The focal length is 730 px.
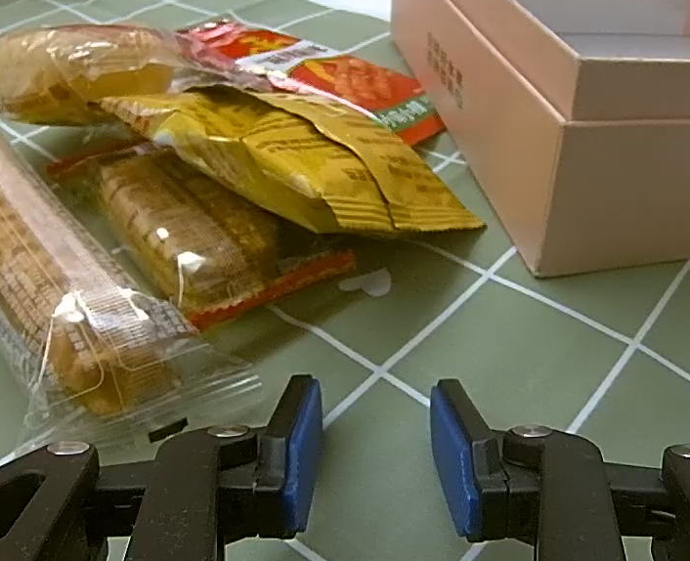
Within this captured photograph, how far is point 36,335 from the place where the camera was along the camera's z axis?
0.526ft

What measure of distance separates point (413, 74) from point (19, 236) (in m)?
0.203

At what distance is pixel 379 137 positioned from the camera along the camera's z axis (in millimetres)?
207

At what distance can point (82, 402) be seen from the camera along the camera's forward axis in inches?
6.32

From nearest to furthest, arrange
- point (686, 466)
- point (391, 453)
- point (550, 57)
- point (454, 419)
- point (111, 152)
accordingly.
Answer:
point (686, 466) → point (454, 419) → point (391, 453) → point (550, 57) → point (111, 152)

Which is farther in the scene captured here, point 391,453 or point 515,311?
point 515,311

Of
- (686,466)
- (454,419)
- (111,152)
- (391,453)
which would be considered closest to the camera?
(686,466)

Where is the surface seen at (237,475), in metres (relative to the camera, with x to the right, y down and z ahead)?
(-0.016, 0.028, 0.103)

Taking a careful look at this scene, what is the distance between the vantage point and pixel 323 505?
155 millimetres

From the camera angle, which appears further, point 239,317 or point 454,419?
point 239,317

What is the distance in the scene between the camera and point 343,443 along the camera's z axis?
0.169m

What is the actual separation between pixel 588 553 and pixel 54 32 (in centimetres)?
22.6

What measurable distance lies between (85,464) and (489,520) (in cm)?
5.6

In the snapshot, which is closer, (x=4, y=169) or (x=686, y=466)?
(x=686, y=466)

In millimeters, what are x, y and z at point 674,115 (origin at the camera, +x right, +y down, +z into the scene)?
(90, -44, 182)

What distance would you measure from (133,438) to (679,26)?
36.6 centimetres

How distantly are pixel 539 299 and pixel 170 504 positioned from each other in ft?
0.479

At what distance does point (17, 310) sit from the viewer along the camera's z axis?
0.168 metres

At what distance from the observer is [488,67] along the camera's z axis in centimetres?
22.8

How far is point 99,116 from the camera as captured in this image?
0.218 metres

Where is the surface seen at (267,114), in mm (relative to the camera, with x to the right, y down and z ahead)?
(-23, -47, 206)

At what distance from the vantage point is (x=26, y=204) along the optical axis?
0.190m

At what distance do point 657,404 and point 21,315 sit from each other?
0.160 metres
